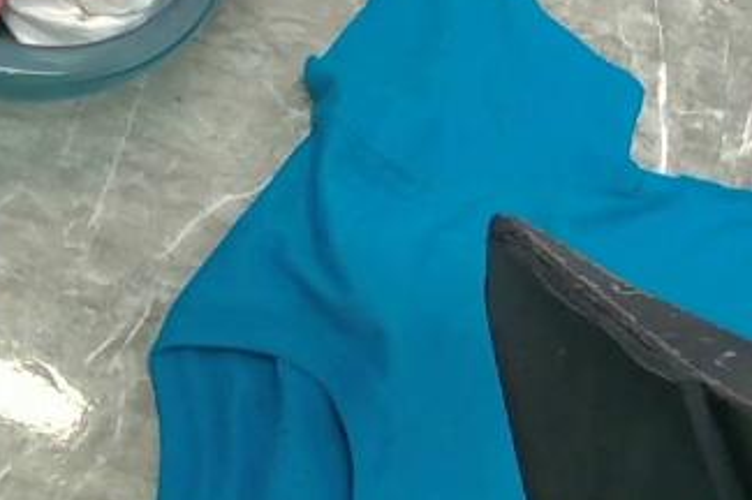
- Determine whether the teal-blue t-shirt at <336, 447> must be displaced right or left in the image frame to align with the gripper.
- left
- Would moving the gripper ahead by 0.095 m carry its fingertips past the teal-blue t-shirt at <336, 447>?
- yep
